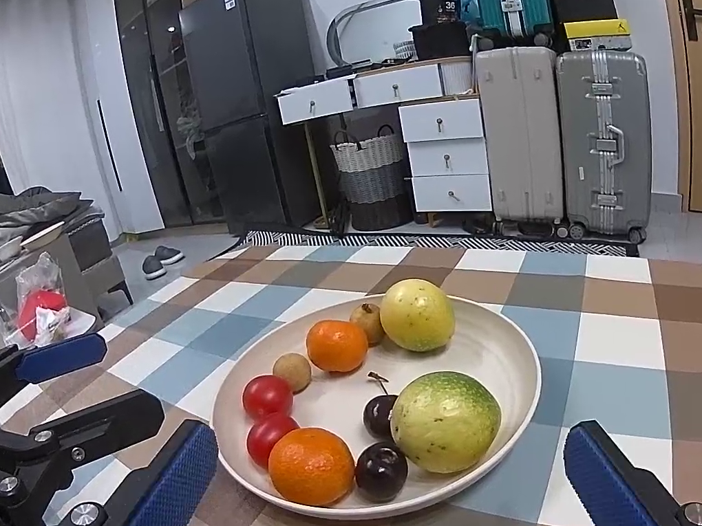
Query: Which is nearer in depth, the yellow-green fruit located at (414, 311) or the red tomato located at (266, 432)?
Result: The red tomato.
